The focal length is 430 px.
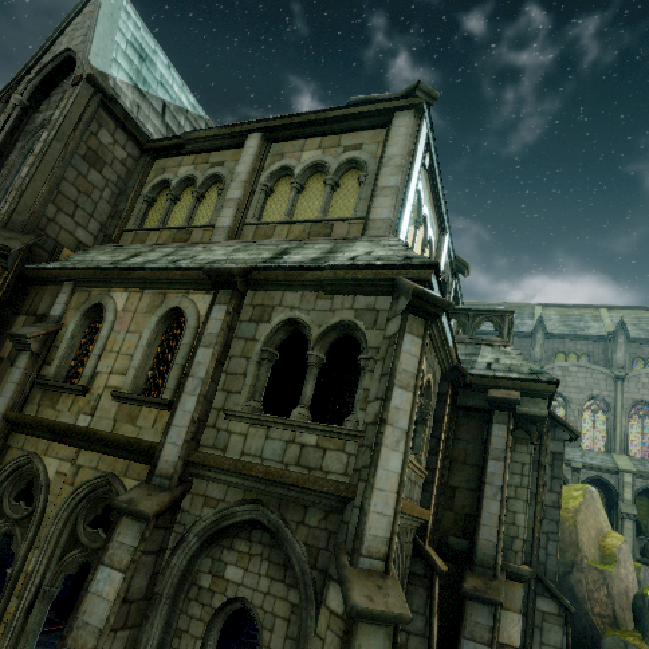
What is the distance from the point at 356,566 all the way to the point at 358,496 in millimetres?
850

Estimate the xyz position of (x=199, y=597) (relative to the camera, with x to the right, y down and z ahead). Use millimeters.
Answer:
(-1937, 4237, 6311)

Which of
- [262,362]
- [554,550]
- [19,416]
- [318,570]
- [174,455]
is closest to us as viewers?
[318,570]

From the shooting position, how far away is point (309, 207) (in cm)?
2465

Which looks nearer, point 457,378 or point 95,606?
point 95,606

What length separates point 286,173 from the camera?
11.9 metres

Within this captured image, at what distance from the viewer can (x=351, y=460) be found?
6.12 meters

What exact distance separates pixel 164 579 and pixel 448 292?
12.7 m

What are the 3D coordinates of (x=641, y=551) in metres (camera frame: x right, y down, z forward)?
(32.12, 23.01, 40.73)

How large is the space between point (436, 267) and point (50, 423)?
7869 mm

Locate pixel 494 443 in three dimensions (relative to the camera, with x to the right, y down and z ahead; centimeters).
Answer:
(400, 281, 979)

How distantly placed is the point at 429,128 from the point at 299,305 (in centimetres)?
642

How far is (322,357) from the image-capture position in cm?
725

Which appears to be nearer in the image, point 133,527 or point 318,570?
point 318,570

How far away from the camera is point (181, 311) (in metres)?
8.84

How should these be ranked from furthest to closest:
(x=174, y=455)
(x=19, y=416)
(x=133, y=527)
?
1. (x=19, y=416)
2. (x=174, y=455)
3. (x=133, y=527)

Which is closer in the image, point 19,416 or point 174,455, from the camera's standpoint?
point 174,455

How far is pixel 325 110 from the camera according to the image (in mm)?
11590

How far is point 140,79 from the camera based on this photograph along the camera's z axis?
15.4 m

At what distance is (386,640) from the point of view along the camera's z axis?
187 inches

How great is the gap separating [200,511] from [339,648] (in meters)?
3.03

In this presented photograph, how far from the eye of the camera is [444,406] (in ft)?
31.3

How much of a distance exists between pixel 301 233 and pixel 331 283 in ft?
11.1
